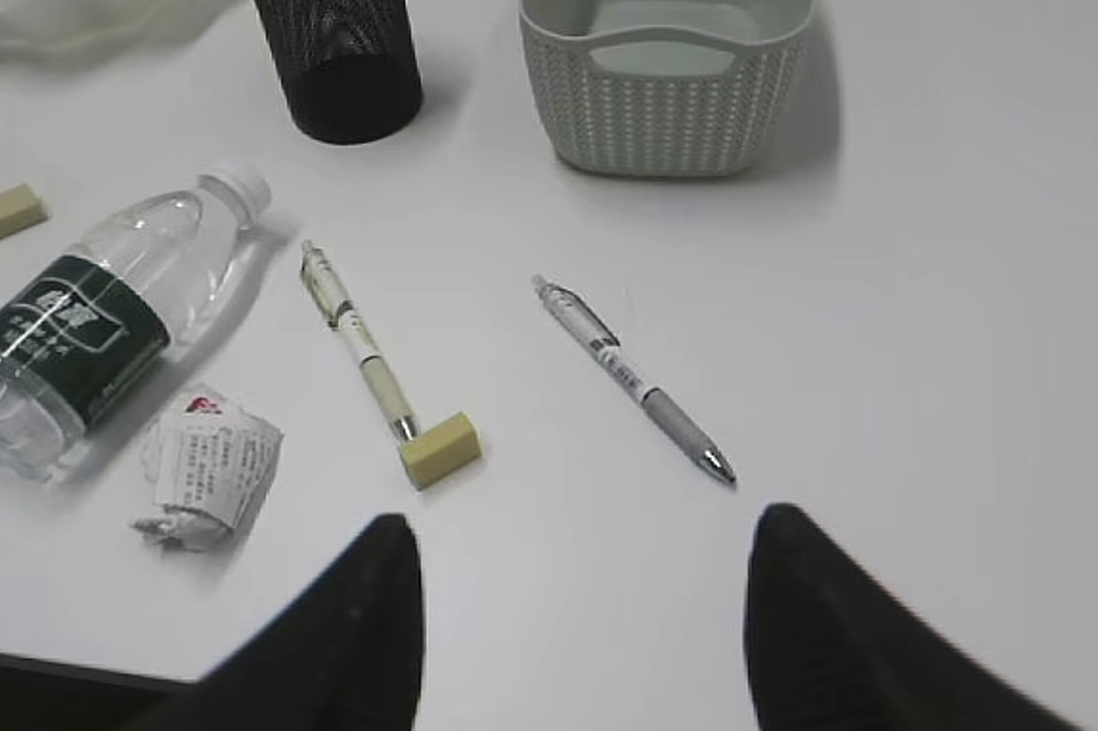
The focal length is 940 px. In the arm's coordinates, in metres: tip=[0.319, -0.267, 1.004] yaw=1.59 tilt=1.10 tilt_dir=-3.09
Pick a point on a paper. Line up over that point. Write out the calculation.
Paper: at (209, 467)
Going straight down, the gripper lands: below the picture
Gap right in the picture ≈ -0.154 m
Gap up in the picture ≈ 0.153 m
Picture right, in the arm's axes = (cos(yaw), sin(yaw)) = (cos(1.59), sin(1.59)) = (-0.019, 1.000)
Picture up, in the arm's axes = (-sin(yaw), cos(yaw)) = (-1.000, -0.019)
Move = gap right × picture right + gap up × picture up = -0.154 × (-0.019, 1.000) + 0.153 × (-1.000, -0.019) = (-0.150, -0.157) m
Goal = tip + move = (0.319, -0.267) + (-0.150, -0.157) = (0.169, -0.424) m
Distance to move = √((-0.150)² + (-0.157)²) = 0.217 m
Lined up to begin with (within 0.02 m)? 0.217 ≥ 0.02, so no
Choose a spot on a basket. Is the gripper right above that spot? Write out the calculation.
Basket: at (668, 77)
Going straight down, the gripper lands: below the picture
Gap right in the picture ≈ 0.036 m
Gap up in the picture ≈ 0.331 m
Picture right, in the arm's axes = (cos(yaw), sin(yaw)) = (cos(1.59), sin(1.59)) = (-0.019, 1.000)
Picture up, in the arm's axes = (-sin(yaw), cos(yaw)) = (-1.000, -0.019)
Move = gap right × picture right + gap up × picture up = 0.036 × (-0.019, 1.000) + 0.331 × (-1.000, -0.019) = (-0.332, 0.030) m
Goal = tip + move = (0.319, -0.267) + (-0.332, 0.030) = (-0.013, -0.237) m
Distance to move = √((-0.332)² + 0.030²) = 0.333 m
Lined up (within 0.02 m)? 0.333 ≥ 0.02, so no
